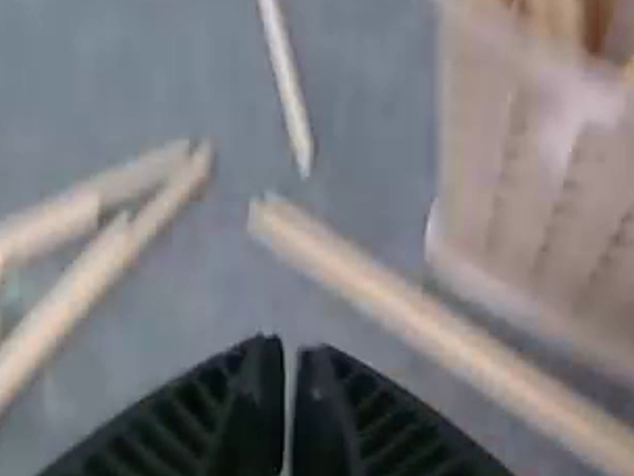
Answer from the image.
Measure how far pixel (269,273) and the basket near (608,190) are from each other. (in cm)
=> 14.3 cm
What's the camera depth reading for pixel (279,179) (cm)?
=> 34.1 cm
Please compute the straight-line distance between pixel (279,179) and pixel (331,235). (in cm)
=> 3.0 cm
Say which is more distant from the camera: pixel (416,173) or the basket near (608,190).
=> pixel (416,173)
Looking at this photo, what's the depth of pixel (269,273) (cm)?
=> 32.8 cm
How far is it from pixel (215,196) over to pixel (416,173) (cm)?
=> 7.3 cm
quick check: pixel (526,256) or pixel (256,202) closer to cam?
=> pixel (526,256)
